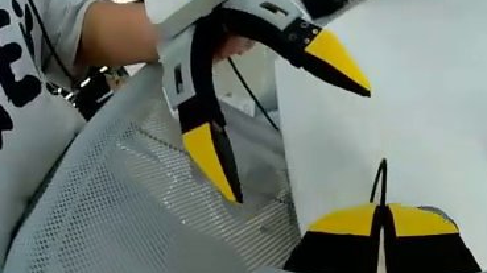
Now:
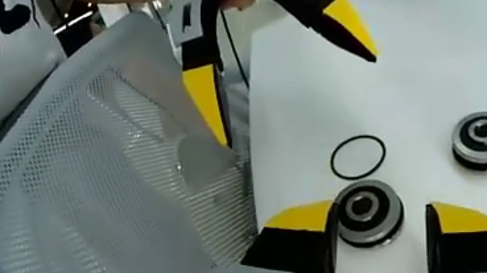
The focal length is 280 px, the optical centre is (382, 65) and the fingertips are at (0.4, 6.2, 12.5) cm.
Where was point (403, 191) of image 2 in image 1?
[453, 212]
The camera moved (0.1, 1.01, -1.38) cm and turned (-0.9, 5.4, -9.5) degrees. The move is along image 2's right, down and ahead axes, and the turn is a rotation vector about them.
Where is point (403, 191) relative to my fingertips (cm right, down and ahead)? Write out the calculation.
In image 1: (453, 212)
Lens distortion: too large to triangulate
Depth ≈ 16.7 cm
Right of the camera ≈ 1.3 cm
Down from the camera ≈ 8.2 cm
Offset = (right, down, depth) − fingertips = (1.3, 8.2, 16.7) − (0.4, 6.2, 12.5) = (0.9, 2.0, 4.2) cm
If I closed now, would that point be between the fingertips? no
